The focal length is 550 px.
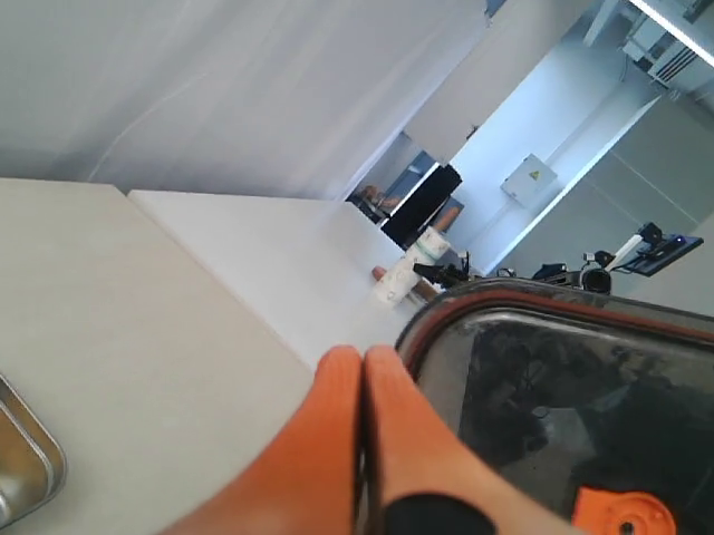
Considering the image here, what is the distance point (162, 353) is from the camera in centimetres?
69.3

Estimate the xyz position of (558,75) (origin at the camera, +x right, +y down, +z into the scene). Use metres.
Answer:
(2.106, -1.738, 5.755)

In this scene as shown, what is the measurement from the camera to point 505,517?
6.0 centimetres

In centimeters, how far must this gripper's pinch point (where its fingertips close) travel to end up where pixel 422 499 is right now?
5.6

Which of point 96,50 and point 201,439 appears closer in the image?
point 201,439

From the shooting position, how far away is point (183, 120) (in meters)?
1.109

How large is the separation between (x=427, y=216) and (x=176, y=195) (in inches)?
175.83

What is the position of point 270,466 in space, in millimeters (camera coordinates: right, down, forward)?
(-11, 30, 73)

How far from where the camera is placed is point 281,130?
1498 mm

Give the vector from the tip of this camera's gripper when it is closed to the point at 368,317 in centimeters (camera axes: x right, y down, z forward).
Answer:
(3.0, 15.3, 122.8)

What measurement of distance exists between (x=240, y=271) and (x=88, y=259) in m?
0.324

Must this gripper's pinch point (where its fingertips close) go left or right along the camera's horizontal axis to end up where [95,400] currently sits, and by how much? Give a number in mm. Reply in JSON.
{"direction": "left", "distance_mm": 265}

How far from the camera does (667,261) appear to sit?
1560mm

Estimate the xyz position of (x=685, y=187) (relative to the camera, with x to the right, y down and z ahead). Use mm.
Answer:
(3147, -519, 5295)

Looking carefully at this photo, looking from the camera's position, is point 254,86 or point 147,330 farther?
point 254,86

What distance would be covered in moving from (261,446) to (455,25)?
1.810 meters

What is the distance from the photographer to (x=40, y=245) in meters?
0.707

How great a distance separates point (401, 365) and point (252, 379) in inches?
28.20

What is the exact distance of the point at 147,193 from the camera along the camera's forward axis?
1.045 m

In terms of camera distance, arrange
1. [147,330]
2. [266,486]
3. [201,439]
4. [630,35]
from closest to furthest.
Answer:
[266,486], [201,439], [147,330], [630,35]

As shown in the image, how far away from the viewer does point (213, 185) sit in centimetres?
140.5

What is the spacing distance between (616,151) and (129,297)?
220.06 inches

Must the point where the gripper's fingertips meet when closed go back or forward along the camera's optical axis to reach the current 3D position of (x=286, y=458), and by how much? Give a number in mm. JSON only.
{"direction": "back", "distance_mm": 45}

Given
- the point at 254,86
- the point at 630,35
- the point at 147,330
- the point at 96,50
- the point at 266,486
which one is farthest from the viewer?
the point at 630,35

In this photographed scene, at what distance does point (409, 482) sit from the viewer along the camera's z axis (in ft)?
0.225

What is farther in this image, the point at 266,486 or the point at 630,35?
the point at 630,35

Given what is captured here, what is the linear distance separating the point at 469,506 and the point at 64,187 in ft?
3.082
